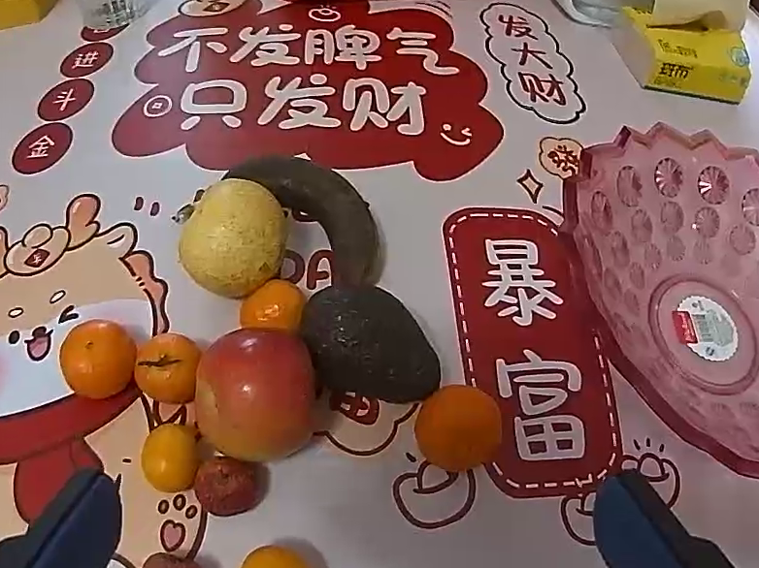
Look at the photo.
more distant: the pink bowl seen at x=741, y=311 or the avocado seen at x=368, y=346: The pink bowl
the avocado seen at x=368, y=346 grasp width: 6.6cm
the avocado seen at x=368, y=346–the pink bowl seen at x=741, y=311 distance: 29.0cm
